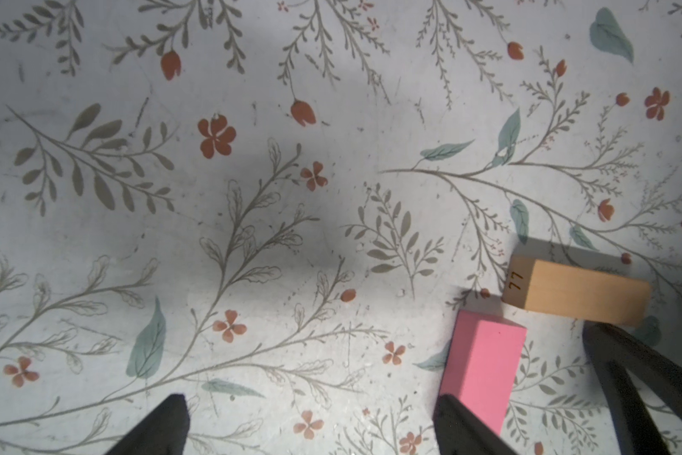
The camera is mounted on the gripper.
Operator: teleop check: sideways distance from claw to the pink block at [486, 339], in cm?
Robot: right by 8.4 centimetres
Operator: Tell the distance of the fingers tips to the tan block at [552, 288]. In cm, please.
Robot: ~13.1 centimetres
Operator: how much further forward from fingertips to the pink block at [486, 339]
In cm, please.
Robot: ~4.0 centimetres
